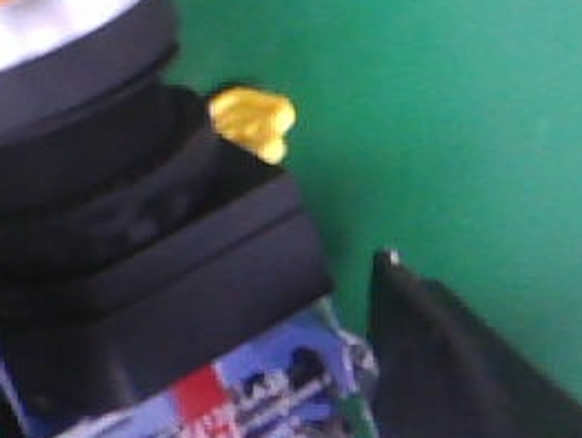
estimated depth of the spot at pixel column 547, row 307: 144 millimetres
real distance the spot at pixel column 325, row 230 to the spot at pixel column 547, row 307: 33 millimetres
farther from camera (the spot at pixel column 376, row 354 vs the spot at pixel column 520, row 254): the spot at pixel column 520, row 254
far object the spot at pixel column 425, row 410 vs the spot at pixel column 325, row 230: the spot at pixel column 325, row 230
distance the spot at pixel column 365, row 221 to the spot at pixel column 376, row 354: 18 millimetres
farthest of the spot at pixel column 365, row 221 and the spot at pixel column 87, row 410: the spot at pixel column 365, row 221
